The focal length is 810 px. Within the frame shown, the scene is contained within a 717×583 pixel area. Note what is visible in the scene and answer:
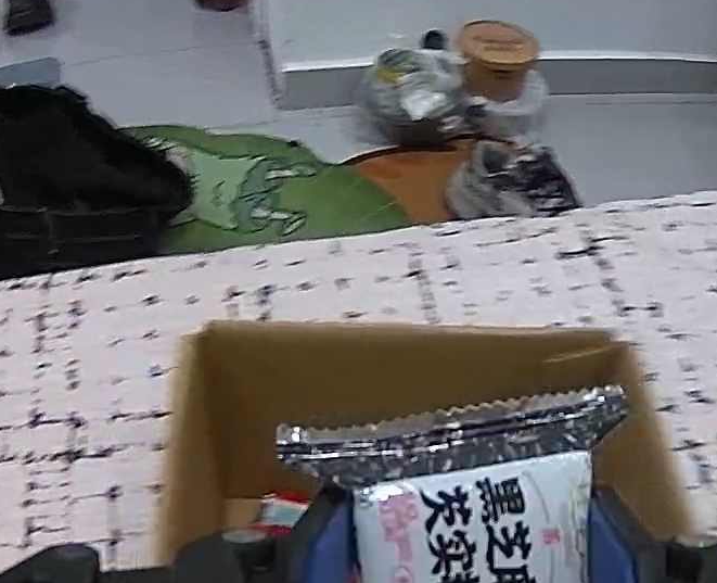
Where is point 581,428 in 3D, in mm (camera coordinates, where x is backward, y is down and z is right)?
(-151, 27, 43)

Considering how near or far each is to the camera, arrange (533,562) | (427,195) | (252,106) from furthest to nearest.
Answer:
1. (252,106)
2. (427,195)
3. (533,562)

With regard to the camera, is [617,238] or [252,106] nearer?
[617,238]

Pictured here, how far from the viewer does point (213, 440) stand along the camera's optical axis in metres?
0.30

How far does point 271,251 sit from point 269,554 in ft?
1.10

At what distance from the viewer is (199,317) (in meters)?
0.41

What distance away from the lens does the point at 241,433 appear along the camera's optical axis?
0.987 feet

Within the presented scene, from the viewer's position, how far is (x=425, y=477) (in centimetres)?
14.5

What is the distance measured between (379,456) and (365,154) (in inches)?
47.03

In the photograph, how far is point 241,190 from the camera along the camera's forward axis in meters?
1.23

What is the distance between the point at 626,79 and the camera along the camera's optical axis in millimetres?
1491

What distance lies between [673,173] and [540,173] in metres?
0.41

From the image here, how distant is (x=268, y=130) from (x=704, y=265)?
40.34 inches

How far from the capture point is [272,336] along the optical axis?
0.28m

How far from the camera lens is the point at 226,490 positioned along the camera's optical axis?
32.2 cm

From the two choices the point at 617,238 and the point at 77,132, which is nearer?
the point at 617,238

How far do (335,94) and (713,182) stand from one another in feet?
2.27

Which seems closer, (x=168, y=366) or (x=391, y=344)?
(x=391, y=344)

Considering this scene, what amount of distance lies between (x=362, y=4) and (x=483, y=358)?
3.908ft

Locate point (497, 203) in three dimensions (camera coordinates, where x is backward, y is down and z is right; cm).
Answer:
(-110.1, -12.2, 19.0)

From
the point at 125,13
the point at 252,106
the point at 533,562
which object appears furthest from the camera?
the point at 125,13

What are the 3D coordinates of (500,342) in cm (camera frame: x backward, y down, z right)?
(-28.0, 1.8, 5.0)

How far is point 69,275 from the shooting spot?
1.385ft
